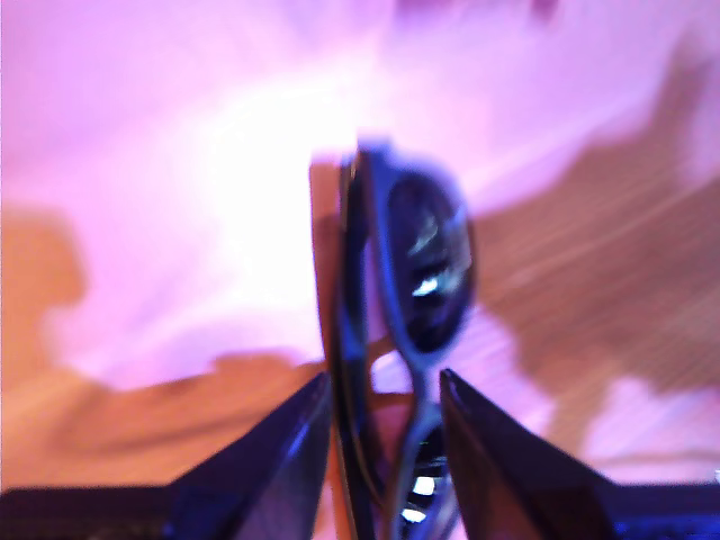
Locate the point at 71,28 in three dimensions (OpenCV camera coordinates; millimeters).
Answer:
(-81, -67, 139)

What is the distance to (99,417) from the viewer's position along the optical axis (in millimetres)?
149

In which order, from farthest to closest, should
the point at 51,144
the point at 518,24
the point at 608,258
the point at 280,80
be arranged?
1. the point at 608,258
2. the point at 518,24
3. the point at 280,80
4. the point at 51,144

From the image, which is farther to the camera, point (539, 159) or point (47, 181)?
point (539, 159)

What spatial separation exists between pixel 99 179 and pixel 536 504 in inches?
5.38

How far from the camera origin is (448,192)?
0.18 metres

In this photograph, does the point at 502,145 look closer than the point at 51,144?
No

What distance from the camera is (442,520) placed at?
179mm

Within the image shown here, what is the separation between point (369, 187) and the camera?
0.16 meters

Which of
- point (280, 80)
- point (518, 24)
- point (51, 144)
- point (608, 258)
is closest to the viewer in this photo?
point (51, 144)

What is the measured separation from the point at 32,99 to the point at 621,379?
23.6 cm

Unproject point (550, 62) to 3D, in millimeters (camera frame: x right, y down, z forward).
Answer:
(70, -82, 197)

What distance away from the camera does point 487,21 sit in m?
0.18

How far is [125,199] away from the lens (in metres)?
0.15

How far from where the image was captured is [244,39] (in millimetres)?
155

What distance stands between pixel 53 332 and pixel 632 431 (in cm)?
22.8

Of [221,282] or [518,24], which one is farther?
[518,24]

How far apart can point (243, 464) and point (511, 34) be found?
175 millimetres

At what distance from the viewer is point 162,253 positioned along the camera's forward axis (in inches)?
5.99

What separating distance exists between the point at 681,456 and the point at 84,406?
250 millimetres

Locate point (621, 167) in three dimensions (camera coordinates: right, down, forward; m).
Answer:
(0.106, -0.046, 0.214)

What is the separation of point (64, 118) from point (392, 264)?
0.335 feet

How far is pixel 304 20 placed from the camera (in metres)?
0.16
